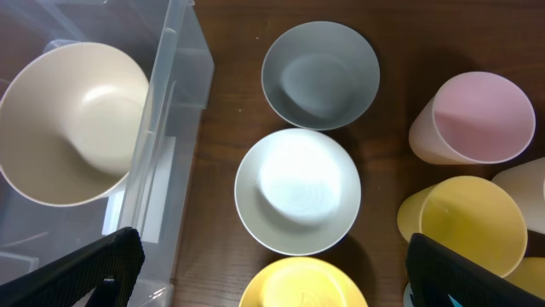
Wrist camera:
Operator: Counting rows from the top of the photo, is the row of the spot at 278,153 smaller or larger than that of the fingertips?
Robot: smaller
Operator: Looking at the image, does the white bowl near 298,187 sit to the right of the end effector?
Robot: yes
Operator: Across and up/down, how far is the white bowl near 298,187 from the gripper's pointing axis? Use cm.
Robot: right 3.0 centimeters / down 9.0 centimeters
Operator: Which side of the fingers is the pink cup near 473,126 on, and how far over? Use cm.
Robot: right 20.2 centimeters
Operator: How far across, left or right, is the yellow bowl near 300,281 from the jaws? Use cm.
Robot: right 3.1 centimeters
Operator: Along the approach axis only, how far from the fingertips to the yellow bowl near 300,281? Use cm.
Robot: 13.3 centimeters
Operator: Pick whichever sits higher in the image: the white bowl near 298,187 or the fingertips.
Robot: the white bowl near 298,187
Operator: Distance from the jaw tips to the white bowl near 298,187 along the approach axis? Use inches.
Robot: 7.5 inches
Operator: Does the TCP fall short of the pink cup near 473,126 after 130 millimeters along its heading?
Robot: yes
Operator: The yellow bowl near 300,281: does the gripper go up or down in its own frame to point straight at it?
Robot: down
